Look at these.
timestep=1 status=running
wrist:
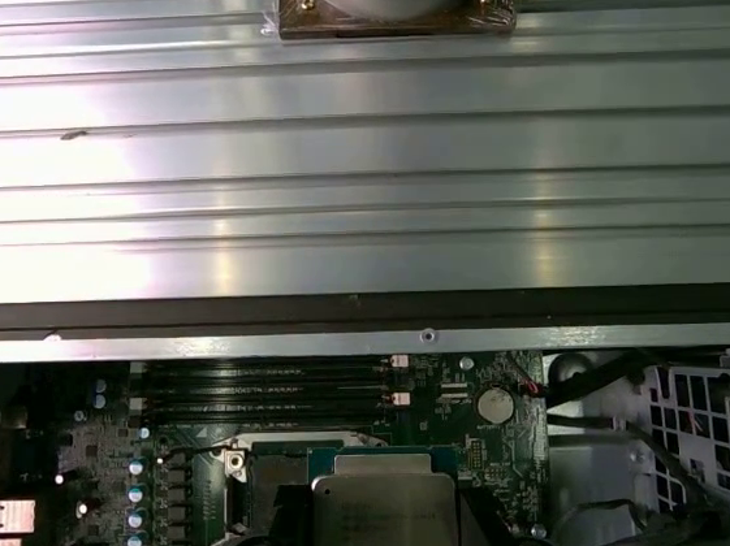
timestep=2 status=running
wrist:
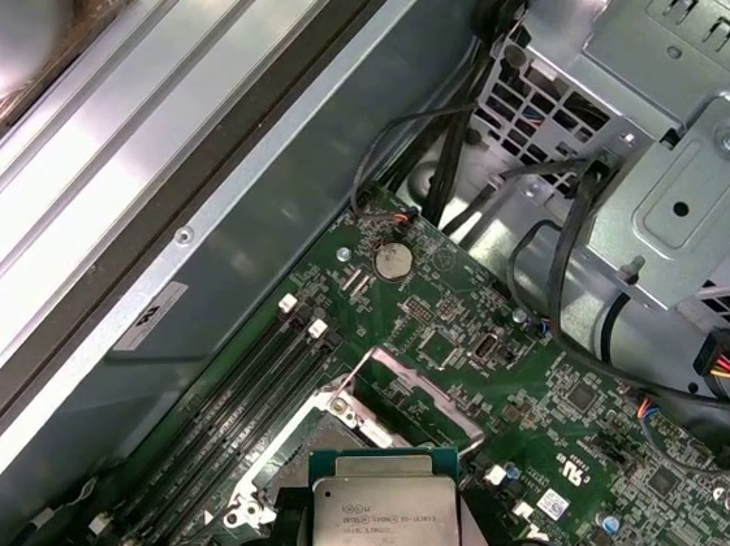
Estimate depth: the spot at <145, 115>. 31.8 centimetres
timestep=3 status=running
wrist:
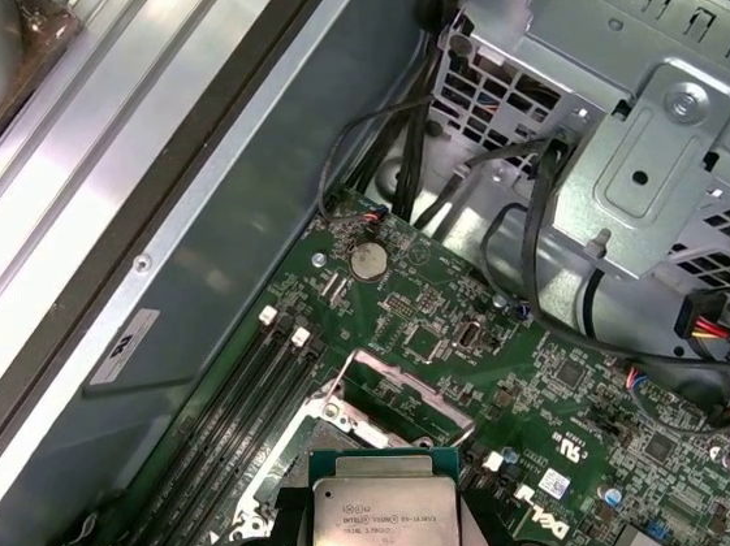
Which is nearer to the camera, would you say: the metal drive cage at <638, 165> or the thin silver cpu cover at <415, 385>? the metal drive cage
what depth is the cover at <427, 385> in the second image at 27.5 centimetres
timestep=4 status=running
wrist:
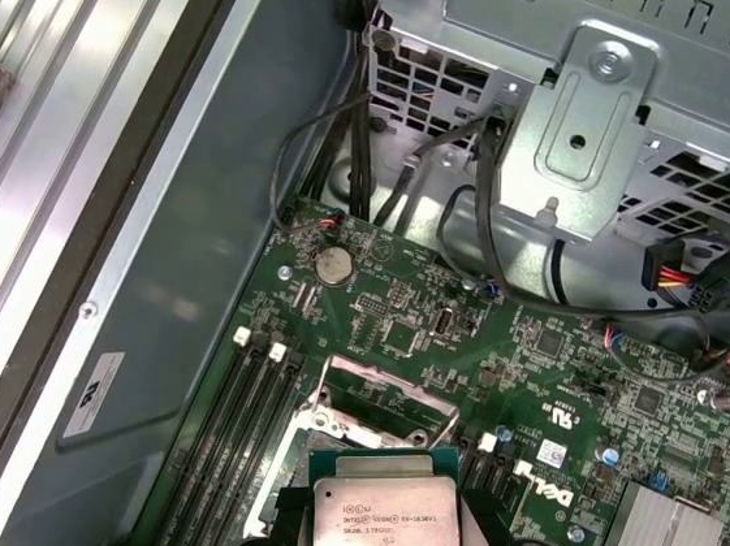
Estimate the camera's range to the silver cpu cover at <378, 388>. 27.5 centimetres
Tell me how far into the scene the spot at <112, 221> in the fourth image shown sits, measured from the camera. 13.6 centimetres
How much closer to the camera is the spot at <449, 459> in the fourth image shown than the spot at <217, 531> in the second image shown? 10.3 centimetres
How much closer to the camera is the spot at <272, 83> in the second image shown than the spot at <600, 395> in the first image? 17.5 centimetres
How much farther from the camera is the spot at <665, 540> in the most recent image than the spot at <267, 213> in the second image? 7.3 centimetres
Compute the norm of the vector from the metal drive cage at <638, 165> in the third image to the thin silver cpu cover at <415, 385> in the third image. 14.5 centimetres
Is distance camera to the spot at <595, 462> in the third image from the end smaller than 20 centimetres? no
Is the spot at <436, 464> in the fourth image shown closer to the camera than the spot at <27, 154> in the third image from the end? yes
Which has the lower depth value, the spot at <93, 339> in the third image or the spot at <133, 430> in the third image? the spot at <93, 339> in the third image
